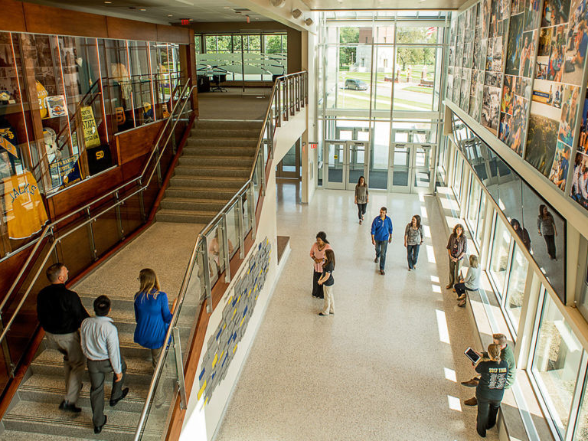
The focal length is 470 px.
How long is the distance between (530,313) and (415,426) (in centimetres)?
221

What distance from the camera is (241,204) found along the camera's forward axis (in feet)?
22.8

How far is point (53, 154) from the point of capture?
21.0 ft

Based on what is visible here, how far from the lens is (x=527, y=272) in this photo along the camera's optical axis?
267 inches

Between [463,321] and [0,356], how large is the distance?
7.15 metres

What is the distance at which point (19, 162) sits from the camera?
5669 millimetres

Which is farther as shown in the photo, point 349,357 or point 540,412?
point 349,357

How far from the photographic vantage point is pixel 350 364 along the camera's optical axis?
743cm

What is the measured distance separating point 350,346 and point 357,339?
0.25 metres

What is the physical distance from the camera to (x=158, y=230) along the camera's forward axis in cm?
838

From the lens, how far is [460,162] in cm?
1460

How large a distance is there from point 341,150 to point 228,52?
217 inches

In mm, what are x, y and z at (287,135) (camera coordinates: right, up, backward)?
(-157, 2107, -11770)

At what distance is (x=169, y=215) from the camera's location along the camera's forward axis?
8.81m

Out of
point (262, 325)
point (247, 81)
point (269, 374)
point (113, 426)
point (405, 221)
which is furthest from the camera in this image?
point (247, 81)

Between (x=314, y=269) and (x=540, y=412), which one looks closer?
(x=540, y=412)

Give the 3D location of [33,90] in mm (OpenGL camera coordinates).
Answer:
(-3222, 1606, -5958)

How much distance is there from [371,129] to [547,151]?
12.6m

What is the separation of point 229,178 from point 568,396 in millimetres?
6634

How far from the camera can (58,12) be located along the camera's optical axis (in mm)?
6258

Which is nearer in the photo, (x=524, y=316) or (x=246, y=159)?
(x=524, y=316)

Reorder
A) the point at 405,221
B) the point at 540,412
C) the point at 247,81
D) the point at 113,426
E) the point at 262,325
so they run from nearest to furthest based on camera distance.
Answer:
1. the point at 113,426
2. the point at 540,412
3. the point at 262,325
4. the point at 405,221
5. the point at 247,81

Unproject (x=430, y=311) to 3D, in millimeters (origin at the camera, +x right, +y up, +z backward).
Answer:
(2630, -1744, -8993)
